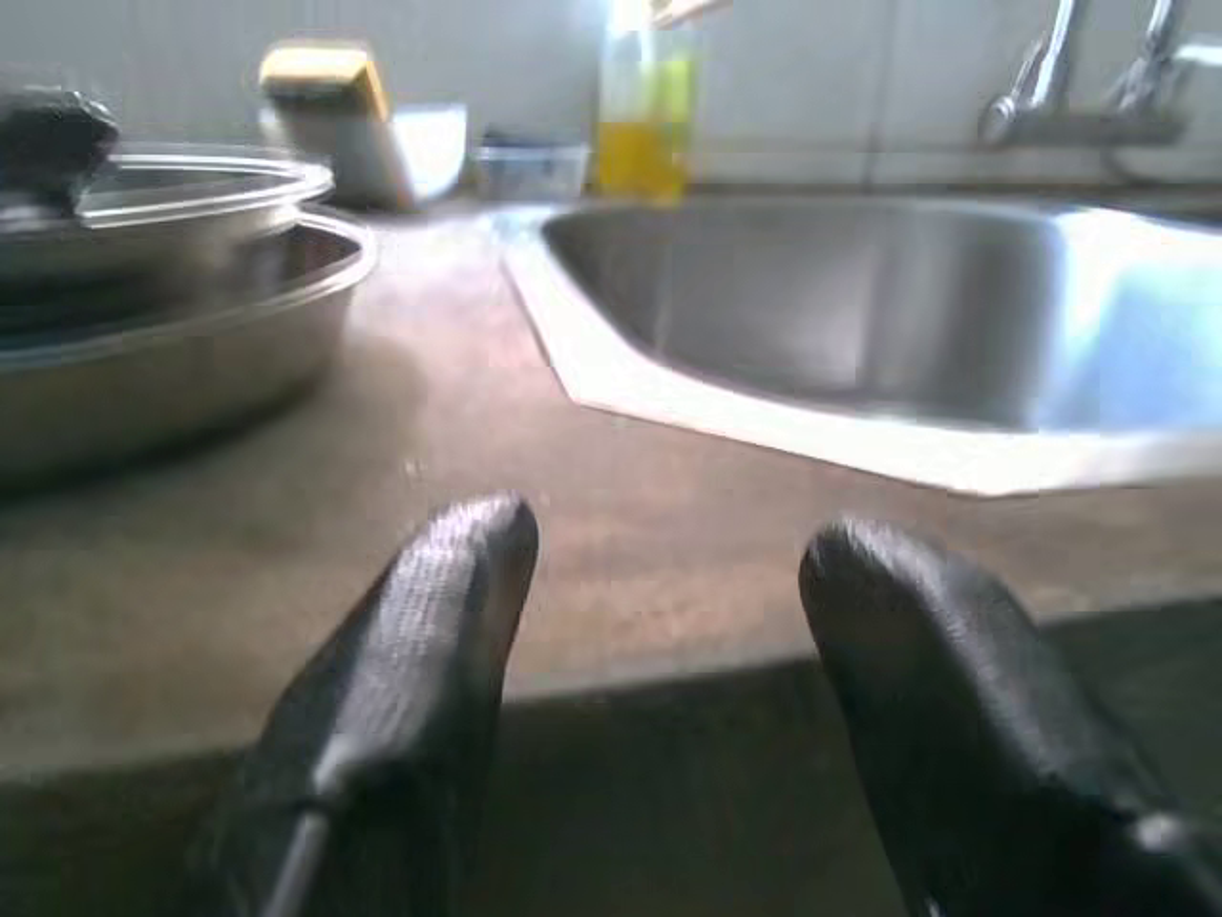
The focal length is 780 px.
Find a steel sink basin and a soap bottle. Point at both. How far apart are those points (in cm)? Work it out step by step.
Steel sink basin: pixel (961, 344), depth: about 64.8 cm
Soap bottle: pixel (646, 86), depth: about 56.1 cm
Gap in the image plane: about 32.0 cm
Depth gap = 64.8 - 56.1 = 8.7 cm
Distance = sqrt(gap in the image plane^2 + depth gap^2) = sqrt(32.0^2 + 8.7^2) = 33.2 cm
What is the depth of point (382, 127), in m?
0.481
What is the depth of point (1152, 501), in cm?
16.1
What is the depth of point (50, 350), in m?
0.140
